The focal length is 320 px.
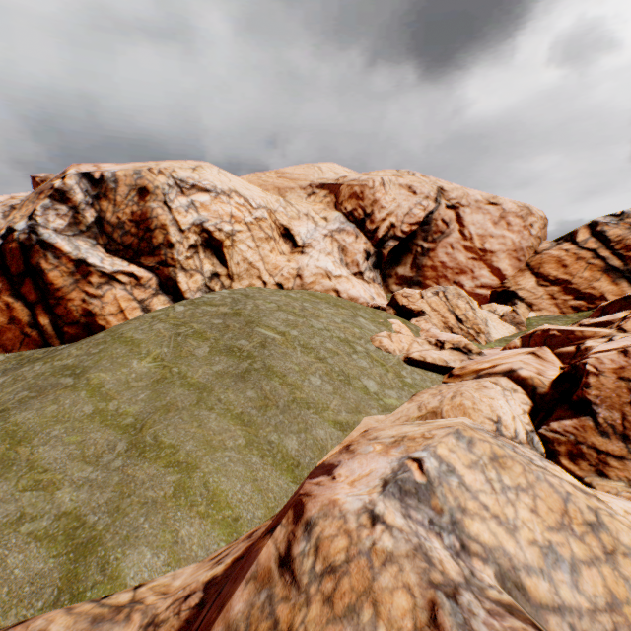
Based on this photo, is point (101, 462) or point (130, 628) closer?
point (130, 628)

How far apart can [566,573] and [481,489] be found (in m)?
1.09

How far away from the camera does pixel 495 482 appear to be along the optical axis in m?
4.36

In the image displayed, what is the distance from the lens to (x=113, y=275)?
75.7ft

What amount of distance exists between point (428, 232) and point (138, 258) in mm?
32817

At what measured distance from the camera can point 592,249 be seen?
1384 inches

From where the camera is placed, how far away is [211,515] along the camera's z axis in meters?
9.40

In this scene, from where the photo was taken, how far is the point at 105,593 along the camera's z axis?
7266 mm

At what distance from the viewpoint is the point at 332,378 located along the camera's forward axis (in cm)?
1675

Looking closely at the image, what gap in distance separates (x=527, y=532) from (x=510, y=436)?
929cm

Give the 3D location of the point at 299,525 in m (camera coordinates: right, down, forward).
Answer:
(-0.20, 2.58, 3.89)

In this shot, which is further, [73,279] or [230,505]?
[73,279]

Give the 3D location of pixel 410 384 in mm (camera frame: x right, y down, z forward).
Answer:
(5456, 3930, 18094)

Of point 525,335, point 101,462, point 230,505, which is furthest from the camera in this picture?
point 525,335

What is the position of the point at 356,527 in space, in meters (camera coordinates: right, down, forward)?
(0.46, 2.38, 3.54)

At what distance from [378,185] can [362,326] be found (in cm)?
2204

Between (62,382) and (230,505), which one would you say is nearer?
(230,505)

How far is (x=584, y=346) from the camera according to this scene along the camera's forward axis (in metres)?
16.8

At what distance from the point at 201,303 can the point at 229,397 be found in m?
11.7

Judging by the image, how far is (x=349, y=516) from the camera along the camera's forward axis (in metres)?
3.71

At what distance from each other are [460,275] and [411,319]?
16.0 meters

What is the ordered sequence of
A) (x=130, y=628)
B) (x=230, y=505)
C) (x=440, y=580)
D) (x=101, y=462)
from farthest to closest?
1. (x=101, y=462)
2. (x=230, y=505)
3. (x=130, y=628)
4. (x=440, y=580)

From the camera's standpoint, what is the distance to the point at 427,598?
9.14 ft
